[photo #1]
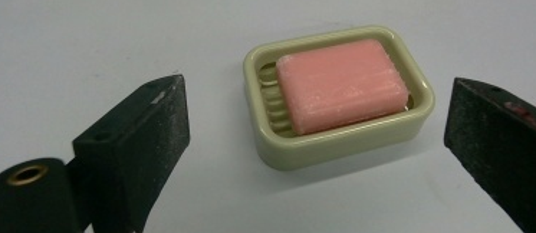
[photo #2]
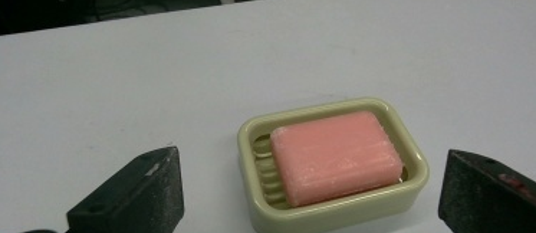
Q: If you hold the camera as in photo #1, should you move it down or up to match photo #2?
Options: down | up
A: up
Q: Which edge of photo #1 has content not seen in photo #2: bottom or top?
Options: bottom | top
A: bottom
